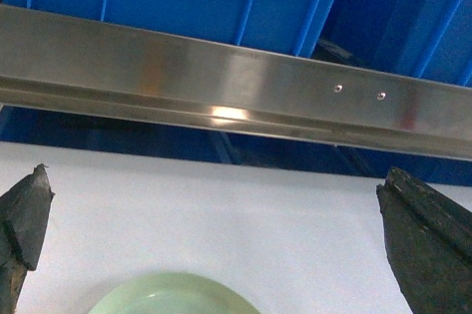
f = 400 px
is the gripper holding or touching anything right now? no, its dark fingers are open and not holding anything.
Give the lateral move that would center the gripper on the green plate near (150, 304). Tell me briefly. My estimate is 1.2 inches left.
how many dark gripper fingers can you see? two
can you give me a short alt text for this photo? open gripper over a white surface with a pale green round object
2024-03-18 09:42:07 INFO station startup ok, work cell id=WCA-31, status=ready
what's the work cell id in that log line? WCA-31
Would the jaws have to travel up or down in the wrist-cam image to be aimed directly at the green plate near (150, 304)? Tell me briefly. Move the hand down.
